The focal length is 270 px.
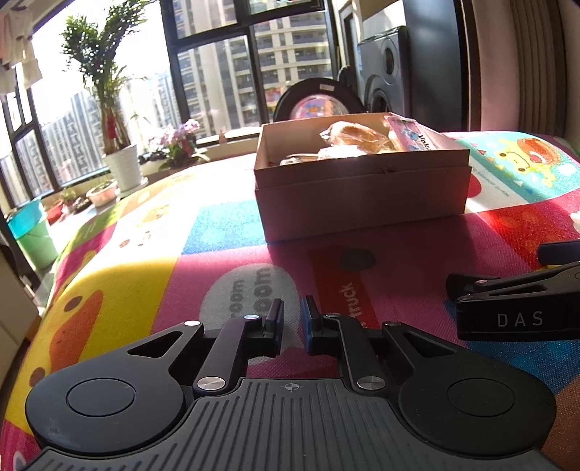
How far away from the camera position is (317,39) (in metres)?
1.82

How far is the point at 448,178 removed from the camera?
206 mm

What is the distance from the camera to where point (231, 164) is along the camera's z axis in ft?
1.37

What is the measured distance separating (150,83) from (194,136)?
77.6 cm

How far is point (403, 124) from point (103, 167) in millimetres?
2979

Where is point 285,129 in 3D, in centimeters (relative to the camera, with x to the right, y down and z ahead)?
(-0.5, -14.6, 33.4)

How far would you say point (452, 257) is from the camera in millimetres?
181

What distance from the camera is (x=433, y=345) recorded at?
0.07 m

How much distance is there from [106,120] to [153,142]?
0.54 m

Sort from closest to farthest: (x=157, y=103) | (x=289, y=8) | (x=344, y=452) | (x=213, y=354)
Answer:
1. (x=344, y=452)
2. (x=213, y=354)
3. (x=289, y=8)
4. (x=157, y=103)

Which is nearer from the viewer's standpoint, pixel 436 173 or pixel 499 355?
pixel 499 355

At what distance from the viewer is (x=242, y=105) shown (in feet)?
6.97

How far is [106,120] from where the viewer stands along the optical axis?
1.67m

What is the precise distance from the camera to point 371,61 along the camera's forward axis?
989 mm

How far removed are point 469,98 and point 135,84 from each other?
2.50 m

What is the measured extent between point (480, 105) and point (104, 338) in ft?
2.49

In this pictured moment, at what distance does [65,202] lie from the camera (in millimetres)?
2173

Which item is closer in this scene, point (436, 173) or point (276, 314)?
point (276, 314)

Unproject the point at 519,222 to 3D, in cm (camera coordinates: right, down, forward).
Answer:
(23.5, -1.9, 20.4)

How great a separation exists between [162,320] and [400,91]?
3.253 feet

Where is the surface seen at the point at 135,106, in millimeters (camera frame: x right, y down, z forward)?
(-1391, -1214, 1937)

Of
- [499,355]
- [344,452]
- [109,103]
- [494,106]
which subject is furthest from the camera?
[109,103]
